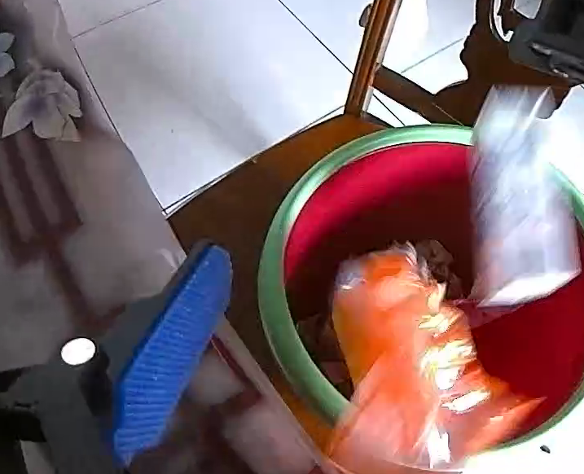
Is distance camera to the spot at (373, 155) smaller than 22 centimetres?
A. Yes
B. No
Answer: B.
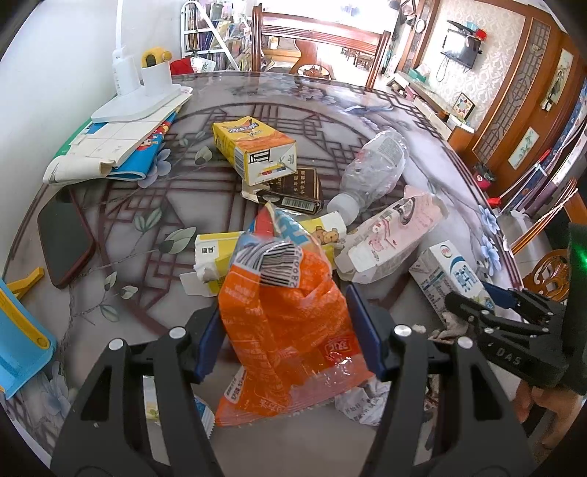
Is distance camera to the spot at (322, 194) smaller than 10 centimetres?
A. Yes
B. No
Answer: B.
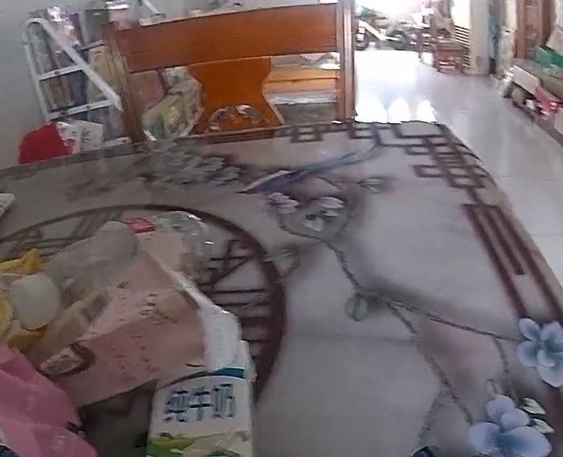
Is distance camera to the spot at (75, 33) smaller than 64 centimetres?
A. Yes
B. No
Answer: B.
